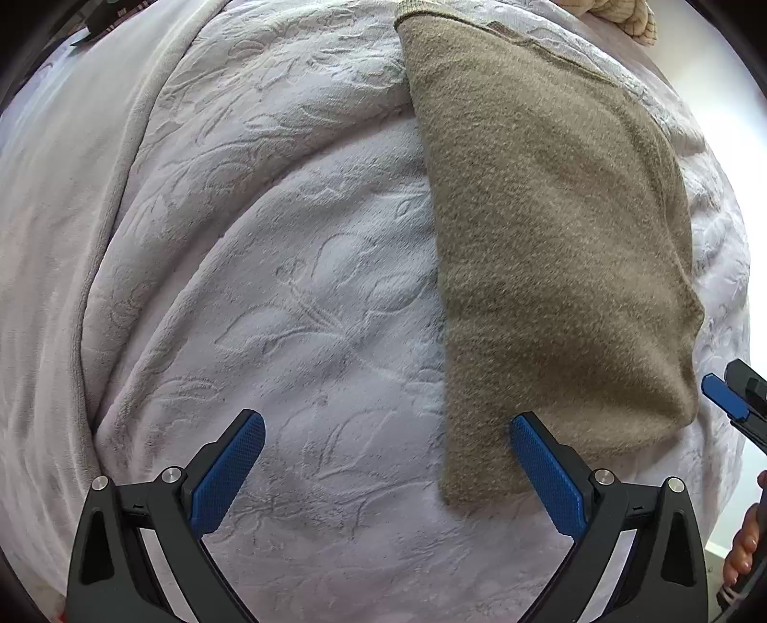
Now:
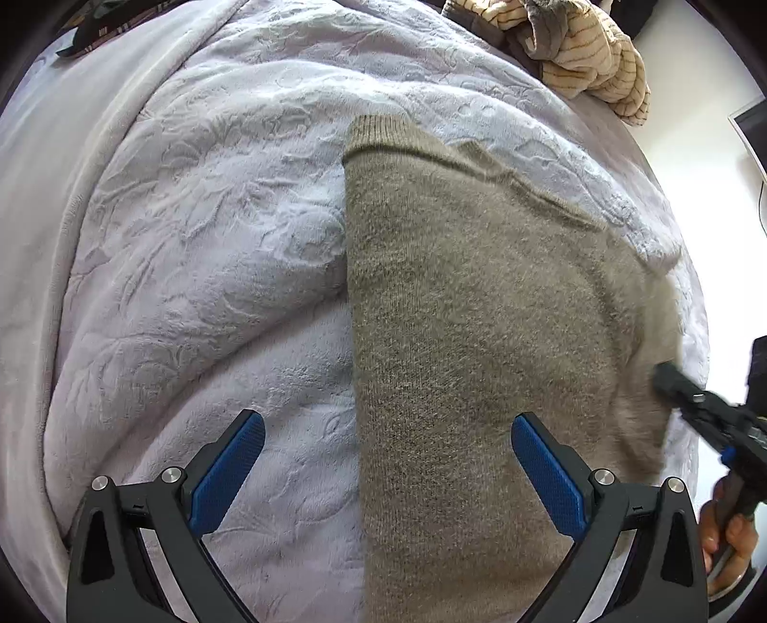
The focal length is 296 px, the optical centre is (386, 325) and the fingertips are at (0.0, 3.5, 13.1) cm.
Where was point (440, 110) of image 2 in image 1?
[459, 8]
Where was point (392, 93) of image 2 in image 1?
out of view
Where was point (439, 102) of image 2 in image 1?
[457, 4]
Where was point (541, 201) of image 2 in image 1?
[561, 59]
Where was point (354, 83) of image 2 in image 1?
out of view
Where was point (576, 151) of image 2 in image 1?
[582, 40]
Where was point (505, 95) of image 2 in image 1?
[514, 4]
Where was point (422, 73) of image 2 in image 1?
out of view
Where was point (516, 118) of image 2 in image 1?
[524, 14]
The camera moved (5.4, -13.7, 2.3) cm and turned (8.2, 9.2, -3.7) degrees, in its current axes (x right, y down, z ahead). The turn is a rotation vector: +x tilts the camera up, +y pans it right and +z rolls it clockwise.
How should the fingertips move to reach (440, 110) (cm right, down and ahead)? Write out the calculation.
Match in image 1: (459, 8)
Lens distortion: too large to triangulate
Depth ~ 16.3 cm
Right of the camera ~ 3.8 cm
Down from the camera ~ -14.9 cm
From the fingertips = (right, down, depth) - fingertips = (3.8, -14.9, 16.3) - (0.0, 3.5, 13.1) = (3.8, -18.4, 3.2) cm
Between the fingers? no
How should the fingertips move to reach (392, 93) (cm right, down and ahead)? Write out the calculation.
Match in image 1: out of view, so can't triangulate
Depth ~ 15.6 cm
Right of the camera ~ 0.5 cm
Down from the camera ~ -15.8 cm
From the fingertips = (right, down, depth) - fingertips = (0.5, -15.8, 15.6) - (0.0, 3.5, 13.1) = (0.5, -19.3, 2.5) cm
Between the fingers? no
